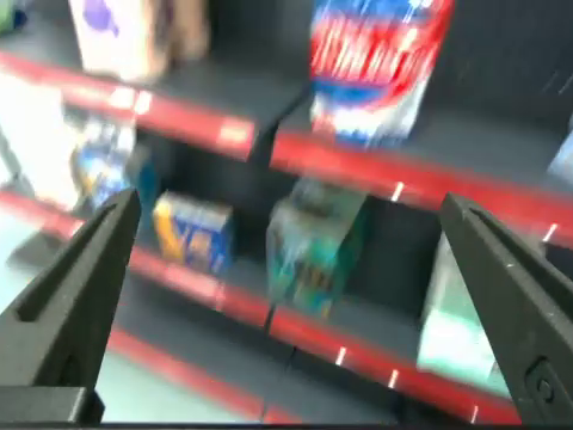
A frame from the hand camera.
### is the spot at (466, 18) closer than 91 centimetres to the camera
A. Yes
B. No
A

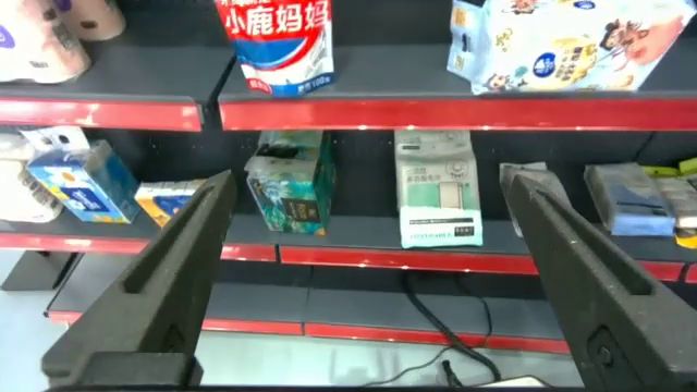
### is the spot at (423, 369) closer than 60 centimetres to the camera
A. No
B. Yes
A

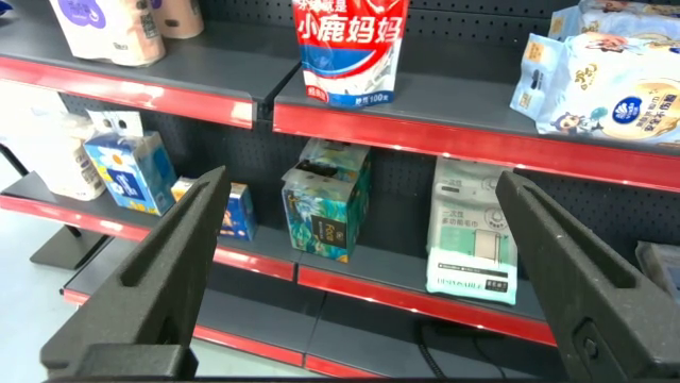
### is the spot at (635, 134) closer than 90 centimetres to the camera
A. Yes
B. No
A

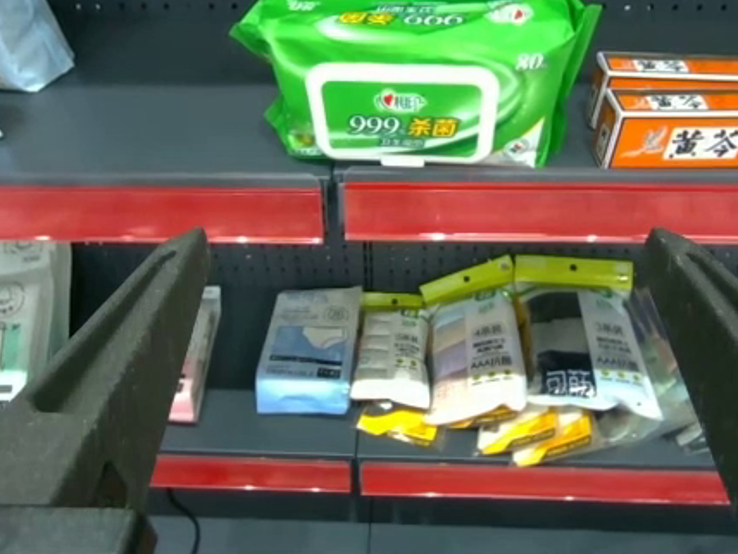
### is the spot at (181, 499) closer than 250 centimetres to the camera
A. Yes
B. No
A

